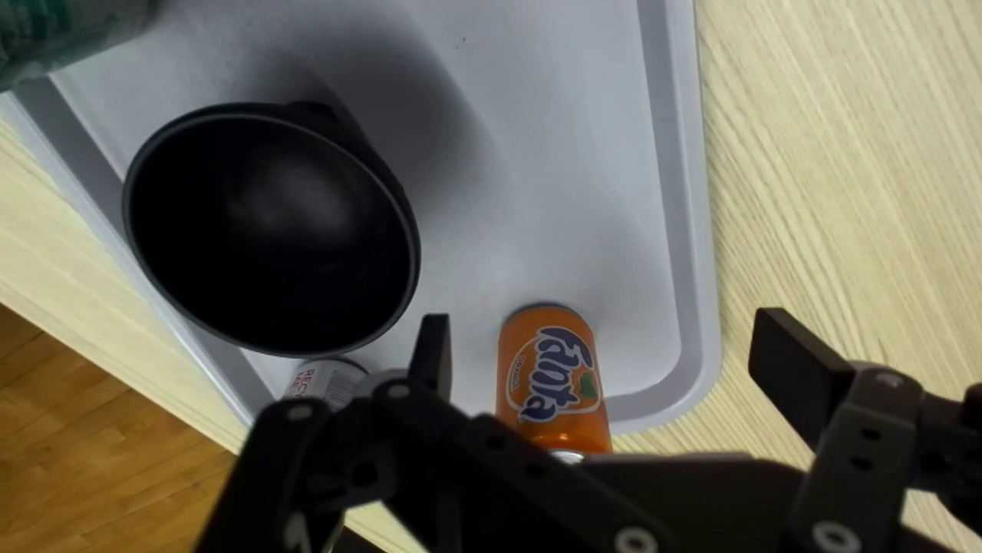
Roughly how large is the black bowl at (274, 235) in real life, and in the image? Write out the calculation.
Real size ≈ 12.1 cm
Edge pixels: (127, 231), (417, 228)
Size in pixels = √((417 - 127)² + (231 - 228)²) = 290 px
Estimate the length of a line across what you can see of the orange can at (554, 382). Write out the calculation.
Real size ≈ 5.3 cm
Edge pixels: (497, 393), (598, 375)
Size in pixels = √((598 - 497)² + (393 - 375)²) = 103 px
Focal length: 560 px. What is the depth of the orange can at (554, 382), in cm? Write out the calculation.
Depth = focal length · real size / size in pixels = 560 · 5.3 / 103 = 28.8 cm
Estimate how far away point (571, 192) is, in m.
0.286
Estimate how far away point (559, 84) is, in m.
0.256
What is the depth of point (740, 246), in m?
0.303
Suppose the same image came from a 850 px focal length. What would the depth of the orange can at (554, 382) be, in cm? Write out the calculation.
Depth = focal length · real size / size in pixels = 850 · 5.3 / 103 = 43.7 cm
